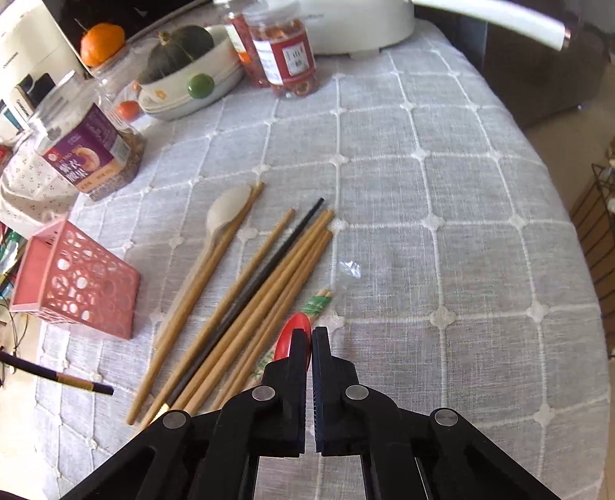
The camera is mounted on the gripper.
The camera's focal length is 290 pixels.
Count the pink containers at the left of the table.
There is one pink container.

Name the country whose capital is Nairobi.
Kenya

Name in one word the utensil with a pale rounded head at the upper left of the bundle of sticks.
Spoon

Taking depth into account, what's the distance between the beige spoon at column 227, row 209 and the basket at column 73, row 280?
0.142m

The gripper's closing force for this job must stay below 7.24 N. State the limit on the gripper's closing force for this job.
Below 7.24 N

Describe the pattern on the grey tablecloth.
A grid of pale lines

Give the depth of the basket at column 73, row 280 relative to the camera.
0.161m

